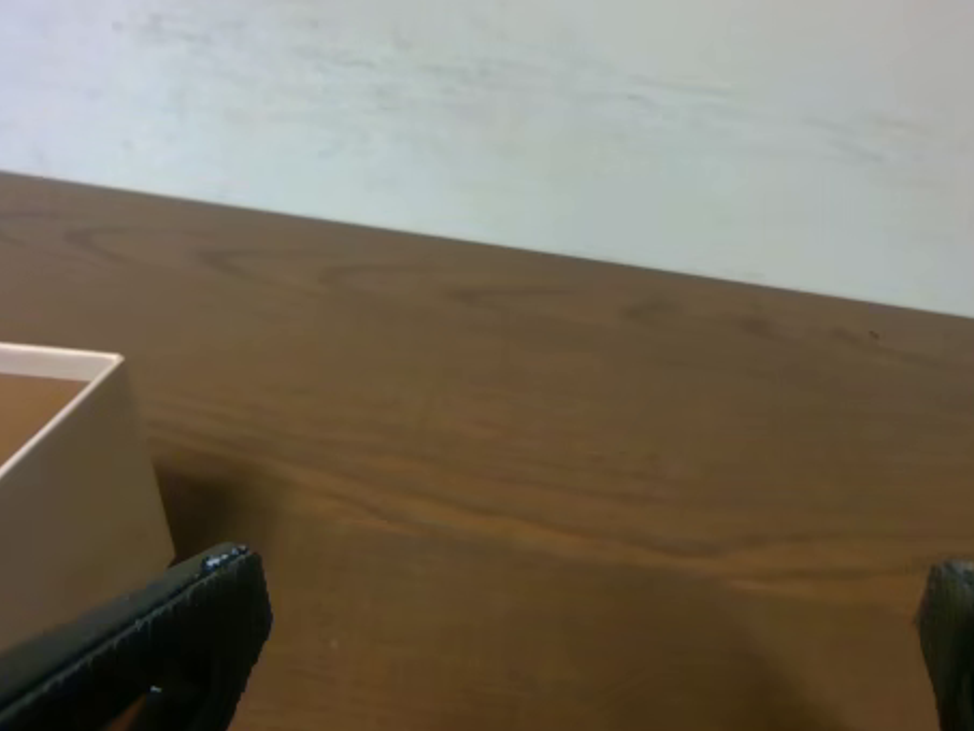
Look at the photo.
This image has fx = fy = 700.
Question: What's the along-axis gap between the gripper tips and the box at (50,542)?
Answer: Ignoring sideways offset, the box is ahead of the fingertips along the gripper's axis by 9.3 cm.

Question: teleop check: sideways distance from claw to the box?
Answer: Laterally, the box lies away from the gripper tips by 16.3 cm to the left.

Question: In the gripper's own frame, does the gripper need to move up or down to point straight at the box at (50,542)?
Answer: For pointing at the box at (50,542), the required vertical shift in the tool frame is down.

